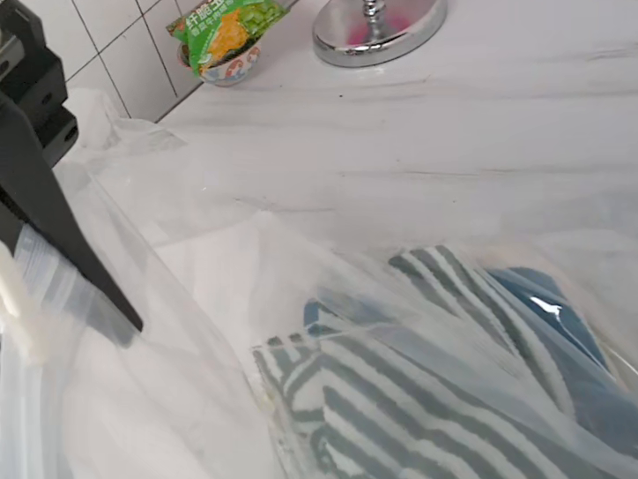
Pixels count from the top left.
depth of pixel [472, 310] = 46 centimetres
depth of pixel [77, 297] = 19 centimetres
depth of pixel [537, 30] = 76 centimetres
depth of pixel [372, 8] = 79 centimetres
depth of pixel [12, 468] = 12 centimetres
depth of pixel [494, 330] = 45 centimetres
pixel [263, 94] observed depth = 80 centimetres
